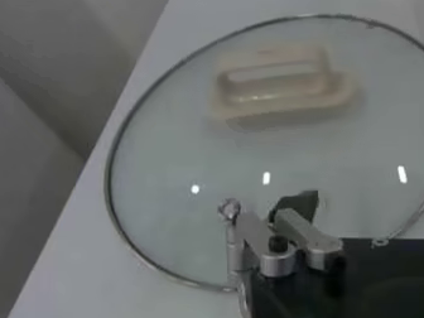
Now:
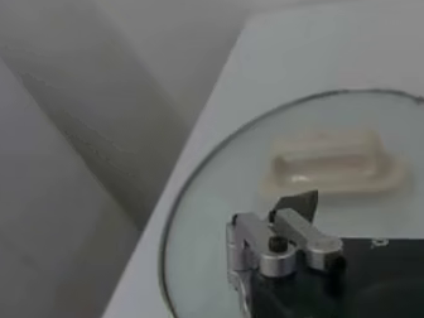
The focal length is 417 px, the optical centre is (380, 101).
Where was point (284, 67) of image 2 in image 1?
out of view
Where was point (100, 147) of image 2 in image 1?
[44, 92]
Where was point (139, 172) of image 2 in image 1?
[90, 118]
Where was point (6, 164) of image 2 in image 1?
out of view
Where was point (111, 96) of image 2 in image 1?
[50, 37]
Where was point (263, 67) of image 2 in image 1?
out of view
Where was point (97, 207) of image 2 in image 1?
[45, 152]
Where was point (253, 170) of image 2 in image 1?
[200, 97]
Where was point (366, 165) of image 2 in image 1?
[314, 83]
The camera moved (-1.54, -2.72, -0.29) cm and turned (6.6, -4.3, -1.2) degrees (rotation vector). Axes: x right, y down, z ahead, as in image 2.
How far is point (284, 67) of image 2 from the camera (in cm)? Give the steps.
Same point in image 1: out of view, so can't triangulate
Estimated depth ≈ 52.6 cm
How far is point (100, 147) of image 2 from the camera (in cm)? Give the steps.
Same point in image 1: (44, 92)
Lens distortion: too large to triangulate
Estimated depth ≈ 81.4 cm
